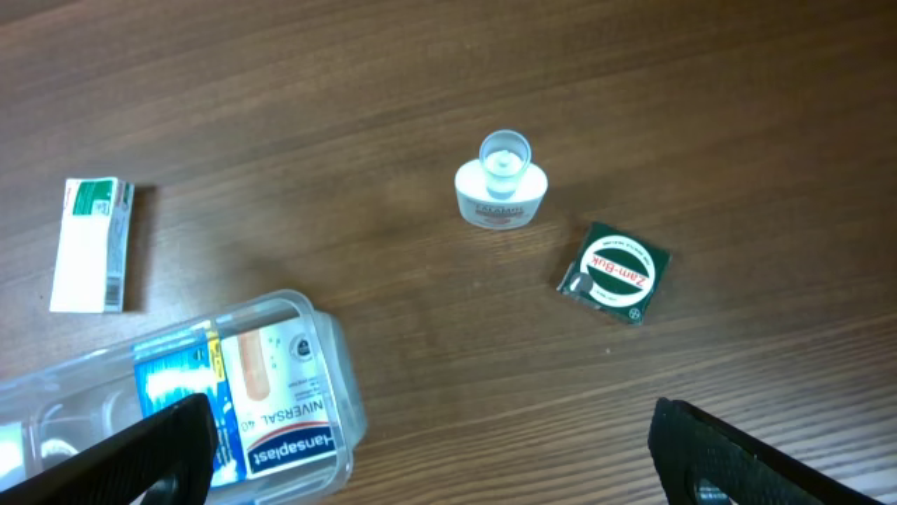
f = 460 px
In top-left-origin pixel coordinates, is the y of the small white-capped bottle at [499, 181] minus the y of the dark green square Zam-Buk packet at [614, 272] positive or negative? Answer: negative
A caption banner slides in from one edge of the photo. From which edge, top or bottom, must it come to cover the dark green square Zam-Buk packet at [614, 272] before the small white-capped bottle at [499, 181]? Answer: bottom
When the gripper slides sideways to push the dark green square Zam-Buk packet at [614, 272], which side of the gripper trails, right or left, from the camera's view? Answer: left
